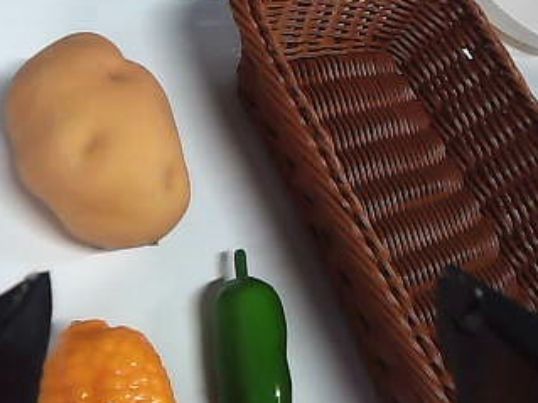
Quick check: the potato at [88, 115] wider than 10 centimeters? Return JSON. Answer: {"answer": false}
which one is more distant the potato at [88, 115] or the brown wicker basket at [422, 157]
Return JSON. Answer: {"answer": "brown wicker basket"}
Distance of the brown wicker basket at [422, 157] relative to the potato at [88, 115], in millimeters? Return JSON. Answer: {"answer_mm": 236}
